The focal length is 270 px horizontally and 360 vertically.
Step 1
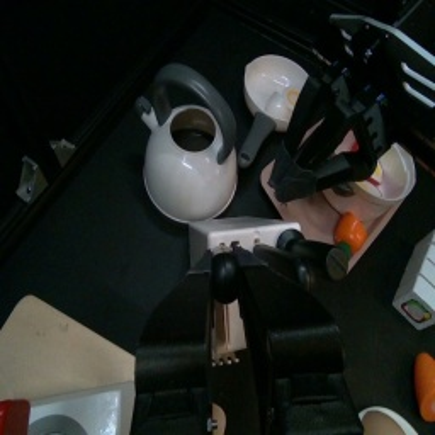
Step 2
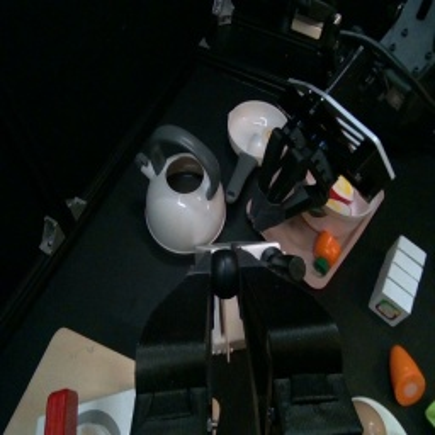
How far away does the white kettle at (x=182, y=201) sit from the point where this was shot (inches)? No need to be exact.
14 inches.

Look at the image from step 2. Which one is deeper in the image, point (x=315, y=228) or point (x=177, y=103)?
point (x=177, y=103)

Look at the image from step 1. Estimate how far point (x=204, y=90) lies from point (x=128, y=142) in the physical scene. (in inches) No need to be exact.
Around 6 inches.

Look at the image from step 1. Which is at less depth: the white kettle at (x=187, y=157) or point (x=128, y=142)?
The white kettle at (x=187, y=157) sits closer.

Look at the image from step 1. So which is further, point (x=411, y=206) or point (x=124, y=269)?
Point (x=411, y=206) is more distant.

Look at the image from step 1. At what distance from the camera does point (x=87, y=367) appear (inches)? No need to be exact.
About 6 inches from the camera.

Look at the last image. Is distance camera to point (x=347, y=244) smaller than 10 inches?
no

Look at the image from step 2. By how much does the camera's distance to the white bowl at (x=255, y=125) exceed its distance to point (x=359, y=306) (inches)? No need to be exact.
My estimate is 5 inches.

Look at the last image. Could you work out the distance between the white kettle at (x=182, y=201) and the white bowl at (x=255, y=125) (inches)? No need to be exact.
Around 8 inches.

